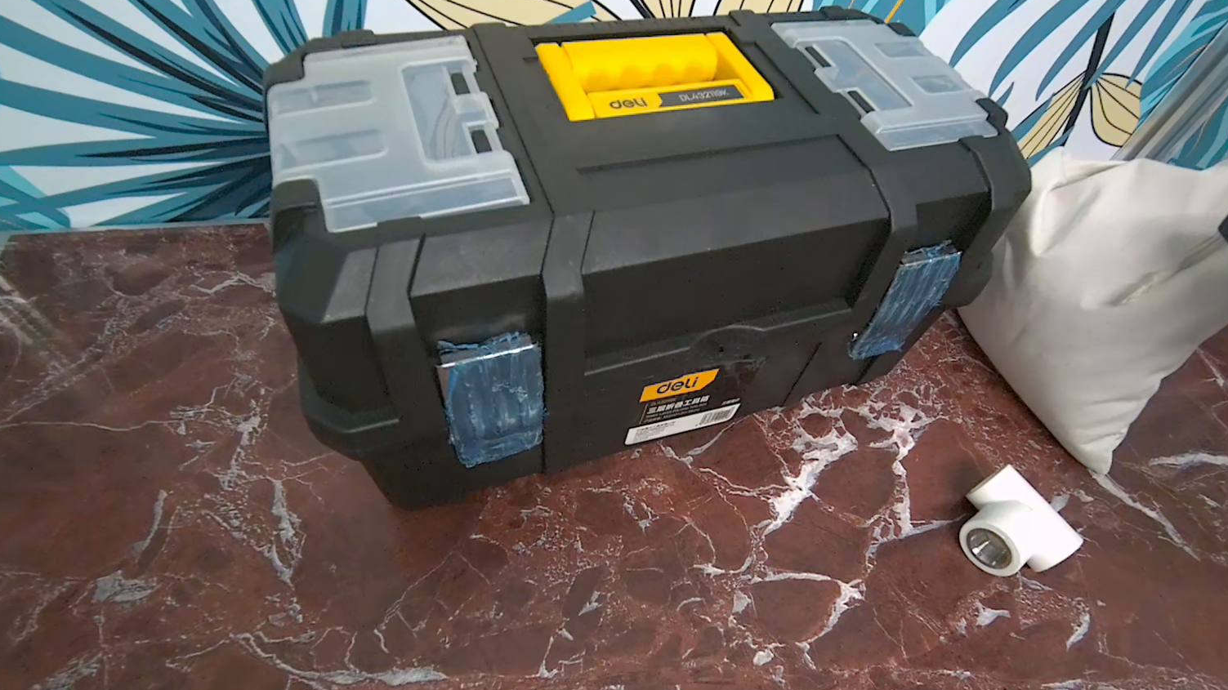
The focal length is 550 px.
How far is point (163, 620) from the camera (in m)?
0.299
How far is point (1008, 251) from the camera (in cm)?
40.3
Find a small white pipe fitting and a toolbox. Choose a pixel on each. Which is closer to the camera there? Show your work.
Small white pipe fitting: at (1017, 534), depth ≈ 34.8 cm
Toolbox: at (609, 231), depth ≈ 23.8 cm
Depths: 23.8 < 34.8
Closer: toolbox
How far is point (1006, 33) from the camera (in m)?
0.525
